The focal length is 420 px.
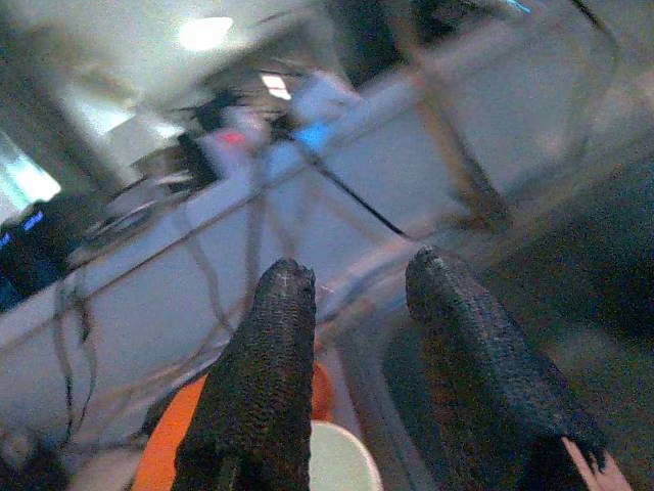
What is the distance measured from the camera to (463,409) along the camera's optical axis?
0.225 ft

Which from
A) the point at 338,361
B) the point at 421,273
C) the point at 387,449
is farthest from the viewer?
the point at 338,361

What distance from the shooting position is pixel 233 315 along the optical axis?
0.546 meters

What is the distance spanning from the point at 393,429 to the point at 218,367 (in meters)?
0.296

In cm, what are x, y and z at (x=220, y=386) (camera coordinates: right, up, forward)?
(-1.7, -2.1, 6.5)

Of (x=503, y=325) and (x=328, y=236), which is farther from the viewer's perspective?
(x=328, y=236)

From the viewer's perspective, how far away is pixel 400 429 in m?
0.326

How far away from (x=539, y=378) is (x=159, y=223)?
1.662ft

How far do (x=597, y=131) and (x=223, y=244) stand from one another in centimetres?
54.0

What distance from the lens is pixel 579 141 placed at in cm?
57.3

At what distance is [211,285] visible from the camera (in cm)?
53.8

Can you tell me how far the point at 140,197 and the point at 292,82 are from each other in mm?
230

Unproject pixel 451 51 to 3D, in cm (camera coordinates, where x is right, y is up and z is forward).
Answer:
(15.6, 25.5, 52.3)

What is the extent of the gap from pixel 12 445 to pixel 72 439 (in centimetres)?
6.5

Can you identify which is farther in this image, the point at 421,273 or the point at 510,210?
the point at 510,210

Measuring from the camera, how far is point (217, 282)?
21.15 inches

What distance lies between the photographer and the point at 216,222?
0.523m

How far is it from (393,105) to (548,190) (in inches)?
9.24

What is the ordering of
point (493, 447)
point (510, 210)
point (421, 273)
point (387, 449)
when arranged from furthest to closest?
point (510, 210) > point (387, 449) > point (421, 273) > point (493, 447)

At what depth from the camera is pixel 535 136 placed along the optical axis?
57.1 centimetres

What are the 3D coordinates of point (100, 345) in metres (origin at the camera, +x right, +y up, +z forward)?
(-0.302, -0.125, 0.542)

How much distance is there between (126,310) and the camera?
53.6 cm

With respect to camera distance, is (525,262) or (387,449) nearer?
(387,449)
